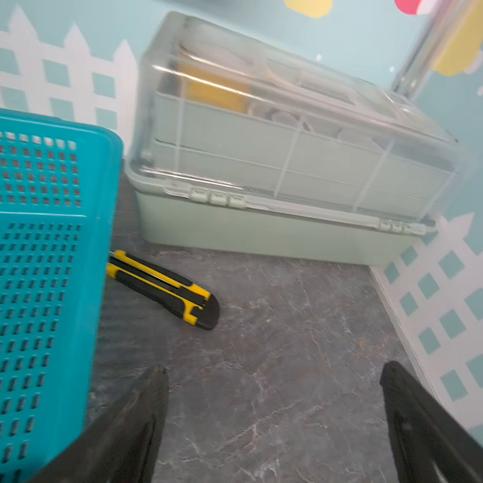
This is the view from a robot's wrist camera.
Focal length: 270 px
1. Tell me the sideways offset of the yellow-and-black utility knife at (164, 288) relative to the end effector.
left: 12.4 centimeters
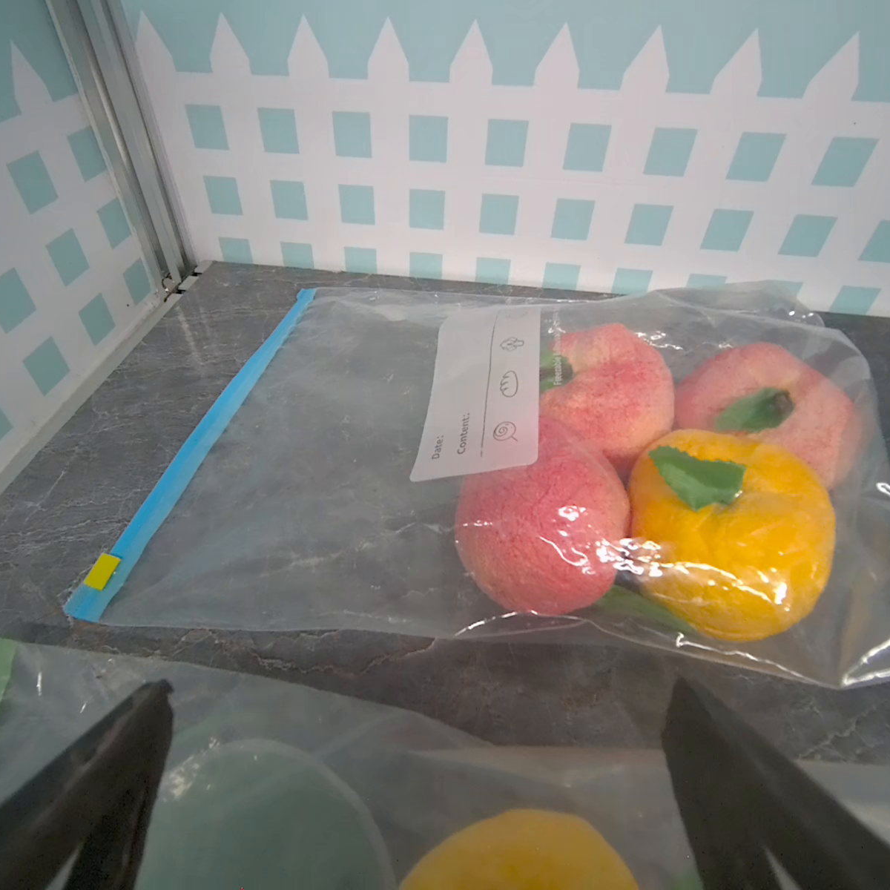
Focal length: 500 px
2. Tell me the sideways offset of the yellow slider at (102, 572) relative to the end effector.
left: 13.7 centimeters
